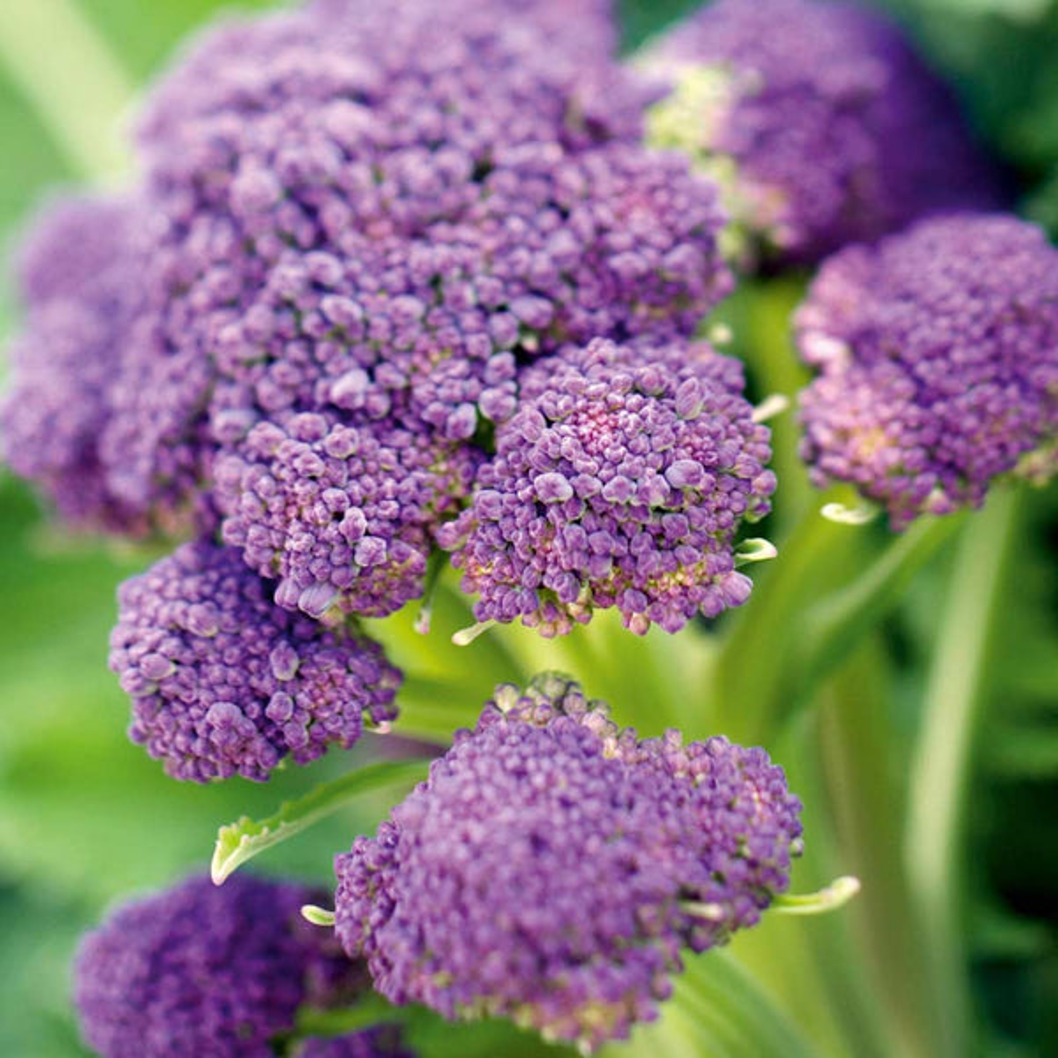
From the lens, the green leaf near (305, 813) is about 192 mm away.
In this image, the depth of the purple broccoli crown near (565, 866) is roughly 165 mm.
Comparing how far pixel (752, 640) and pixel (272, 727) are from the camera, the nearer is pixel (272, 727).
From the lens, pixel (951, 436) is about 200 mm away.
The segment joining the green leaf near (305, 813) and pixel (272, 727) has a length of 11 mm.
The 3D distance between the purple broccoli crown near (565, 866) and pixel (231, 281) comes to 79 mm.
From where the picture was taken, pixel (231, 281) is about 207 mm away.
